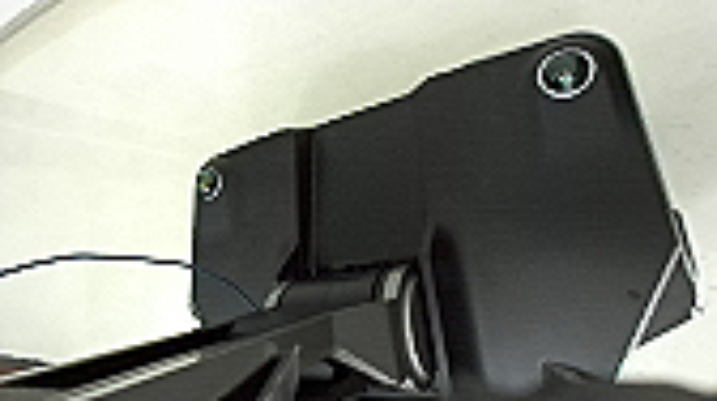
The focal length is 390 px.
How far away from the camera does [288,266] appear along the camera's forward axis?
539 millimetres

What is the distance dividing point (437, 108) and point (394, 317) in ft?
0.842

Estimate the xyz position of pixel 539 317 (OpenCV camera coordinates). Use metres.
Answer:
(0.183, 0.119, 0.386)

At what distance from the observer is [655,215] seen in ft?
1.184

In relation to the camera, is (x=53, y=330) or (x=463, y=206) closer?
(x=463, y=206)

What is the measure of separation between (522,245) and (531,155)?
0.098 m

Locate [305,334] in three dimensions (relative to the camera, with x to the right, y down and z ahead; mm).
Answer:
(-37, 96, 274)

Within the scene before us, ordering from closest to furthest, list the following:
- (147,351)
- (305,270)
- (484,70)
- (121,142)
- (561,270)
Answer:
1. (147,351)
2. (561,270)
3. (484,70)
4. (305,270)
5. (121,142)

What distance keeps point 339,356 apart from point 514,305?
201 millimetres

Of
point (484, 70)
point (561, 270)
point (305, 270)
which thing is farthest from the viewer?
point (305, 270)

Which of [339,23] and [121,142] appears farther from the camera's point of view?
[121,142]

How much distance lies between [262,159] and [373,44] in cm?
41.6

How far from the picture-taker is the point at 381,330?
13.60 inches

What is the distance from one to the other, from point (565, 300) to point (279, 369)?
33.0cm

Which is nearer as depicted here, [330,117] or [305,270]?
[305,270]

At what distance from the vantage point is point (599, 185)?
0.387 meters

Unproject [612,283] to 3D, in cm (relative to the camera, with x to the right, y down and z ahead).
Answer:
(24.3, 8.0, 36.6)

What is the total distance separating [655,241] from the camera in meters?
0.357

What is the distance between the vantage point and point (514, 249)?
408 mm

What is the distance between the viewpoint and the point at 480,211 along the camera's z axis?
42.8cm

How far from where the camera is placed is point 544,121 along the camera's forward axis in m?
0.417

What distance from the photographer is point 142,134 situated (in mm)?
1199

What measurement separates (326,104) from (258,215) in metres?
0.399
